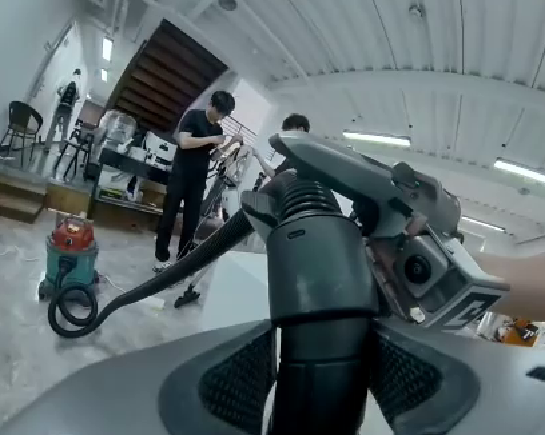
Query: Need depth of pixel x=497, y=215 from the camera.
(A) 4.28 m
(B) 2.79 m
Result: (B)
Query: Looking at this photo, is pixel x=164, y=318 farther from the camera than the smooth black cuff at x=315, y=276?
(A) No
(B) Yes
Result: (B)
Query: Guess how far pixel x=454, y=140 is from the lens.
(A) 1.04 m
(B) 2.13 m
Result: (B)
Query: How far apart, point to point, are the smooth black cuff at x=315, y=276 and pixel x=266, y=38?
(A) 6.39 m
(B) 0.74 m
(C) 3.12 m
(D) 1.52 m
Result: (C)
